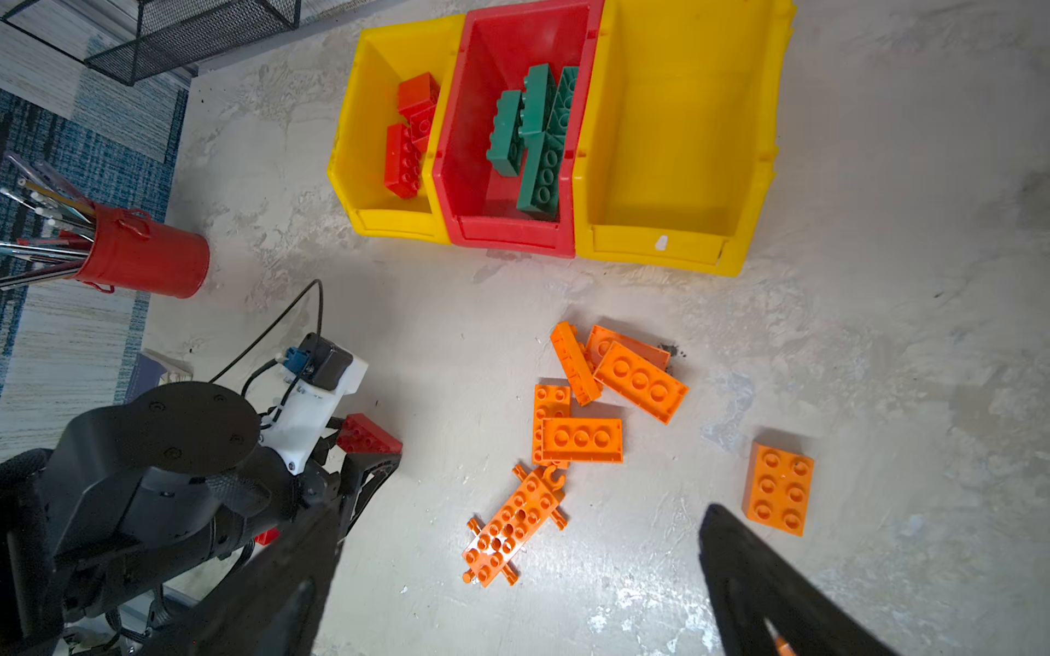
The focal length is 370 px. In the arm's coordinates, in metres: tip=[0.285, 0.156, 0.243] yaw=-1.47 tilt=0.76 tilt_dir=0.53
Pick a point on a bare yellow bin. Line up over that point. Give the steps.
Bare yellow bin: pixel (676, 151)
Where the gripper would land: (616, 446)
Gap right in the picture ~ 0.063 m
Gap up in the picture ~ 0.228 m
Picture right, in the arm's axes = (cos(yaw), sin(yaw)) = (cos(-1.47), sin(-1.47)) = (0.101, -0.995)
Picture up, in the arm's axes = (-sin(yaw), cos(yaw)) = (0.995, 0.101)
Move = gap right * picture right + gap up * picture up = 0.063 * (0.101, -0.995) + 0.228 * (0.995, 0.101) = (0.233, -0.040) m
Goal = tip + move = (0.285, 0.156) + (0.233, -0.040) = (0.518, 0.116) m
Distance to move = sqrt(0.233**2 + (-0.040)**2) = 0.236 m
Lined up already (within 0.02 m)? 0.236 >= 0.02, so no
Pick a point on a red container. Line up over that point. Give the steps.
Red container: pixel (515, 37)
Where the gripper would land: (616, 446)
Gap right in the picture ~ -0.058 m
Gap up in the picture ~ 0.322 m
Picture right, in the arm's axes = (cos(yaw), sin(yaw)) = (cos(-1.47), sin(-1.47)) = (0.101, -0.995)
Picture up, in the arm's axes = (-sin(yaw), cos(yaw)) = (0.995, 0.101)
Move = gap right * picture right + gap up * picture up = -0.058 * (0.101, -0.995) + 0.322 * (0.995, 0.101) = (0.315, 0.090) m
Goal = tip + move = (0.285, 0.156) + (0.315, 0.090) = (0.600, 0.246) m
Distance to move = sqrt(0.315**2 + 0.090**2) = 0.328 m
Lined up already (within 0.02 m)? 0.328 >= 0.02, so no
